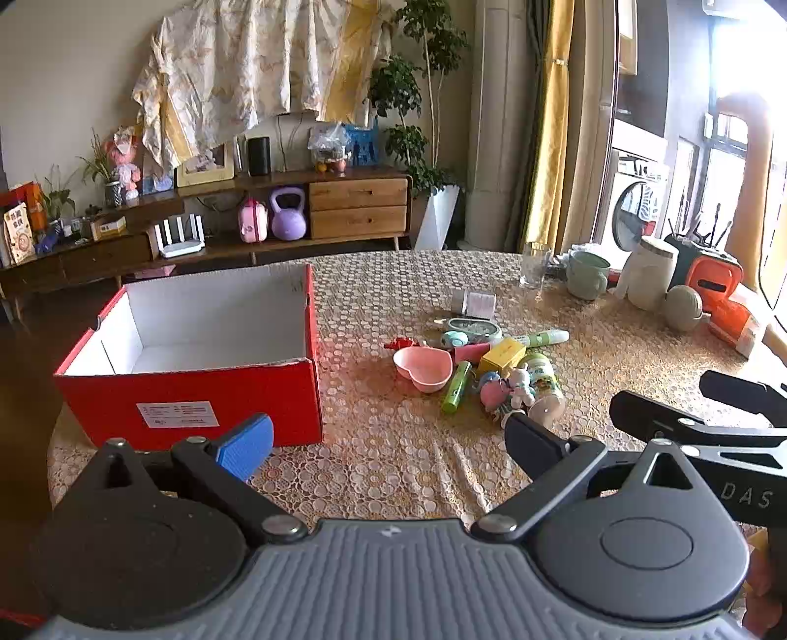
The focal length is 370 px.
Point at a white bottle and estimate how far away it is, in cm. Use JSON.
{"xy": [547, 407], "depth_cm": 36.7}
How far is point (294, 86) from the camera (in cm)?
153.0
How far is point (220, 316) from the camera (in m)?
0.473
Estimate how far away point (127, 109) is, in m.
1.339
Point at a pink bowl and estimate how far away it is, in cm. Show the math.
Location: (424, 365)
Endpoints: (394, 363), (451, 374)
Apparent size = √((451 − 394)² + (374 − 363)²) = 58 px
Real size ≈ 7.0 cm
Depth = focal length × real size ÷ apparent size = 370 × 7.0 ÷ 58 = 44.7 cm
